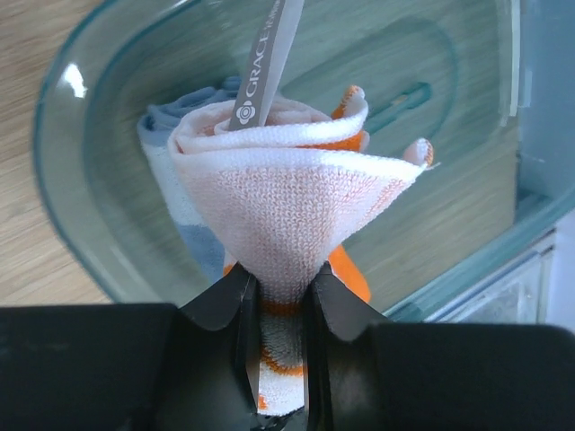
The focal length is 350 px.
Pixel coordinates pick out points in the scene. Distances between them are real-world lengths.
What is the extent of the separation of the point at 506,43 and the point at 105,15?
0.978ft

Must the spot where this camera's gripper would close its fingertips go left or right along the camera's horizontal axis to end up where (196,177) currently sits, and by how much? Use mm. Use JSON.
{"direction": "left", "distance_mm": 24}

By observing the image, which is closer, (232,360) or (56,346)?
(56,346)

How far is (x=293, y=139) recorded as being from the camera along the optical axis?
0.329 feet

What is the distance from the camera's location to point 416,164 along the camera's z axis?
11.2 cm

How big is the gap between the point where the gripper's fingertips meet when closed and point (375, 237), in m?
0.185

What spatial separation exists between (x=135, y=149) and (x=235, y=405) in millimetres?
173

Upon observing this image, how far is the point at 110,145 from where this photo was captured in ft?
0.663

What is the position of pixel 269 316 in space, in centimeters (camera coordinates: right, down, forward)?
(-0.6, 3.3, 11.4)

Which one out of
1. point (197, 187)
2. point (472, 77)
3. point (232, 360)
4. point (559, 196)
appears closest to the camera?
point (232, 360)

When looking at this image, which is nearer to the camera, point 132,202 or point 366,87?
point 132,202

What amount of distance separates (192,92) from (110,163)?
6.4cm

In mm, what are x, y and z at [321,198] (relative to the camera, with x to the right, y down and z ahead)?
(9, -4, 97)

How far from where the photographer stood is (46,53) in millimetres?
174

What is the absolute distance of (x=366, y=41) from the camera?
0.239m

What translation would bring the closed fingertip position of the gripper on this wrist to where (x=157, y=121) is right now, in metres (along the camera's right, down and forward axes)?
(-0.069, -0.069, 0.041)

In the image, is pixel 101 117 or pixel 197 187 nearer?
pixel 197 187

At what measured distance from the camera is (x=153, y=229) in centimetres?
23.1

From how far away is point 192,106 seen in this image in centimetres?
20.2

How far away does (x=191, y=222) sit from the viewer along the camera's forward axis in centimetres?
18.3

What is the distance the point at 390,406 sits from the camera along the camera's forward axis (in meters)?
0.037

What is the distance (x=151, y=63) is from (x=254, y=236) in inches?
5.69

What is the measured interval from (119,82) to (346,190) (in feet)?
0.518

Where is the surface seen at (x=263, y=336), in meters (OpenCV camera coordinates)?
(-0.008, 0.040, 0.116)

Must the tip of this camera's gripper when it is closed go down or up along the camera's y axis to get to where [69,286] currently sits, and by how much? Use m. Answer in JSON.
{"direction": "down", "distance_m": 0.028}

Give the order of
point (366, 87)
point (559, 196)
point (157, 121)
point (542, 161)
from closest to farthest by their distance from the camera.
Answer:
point (157, 121)
point (366, 87)
point (542, 161)
point (559, 196)

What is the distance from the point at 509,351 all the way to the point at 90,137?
0.715ft
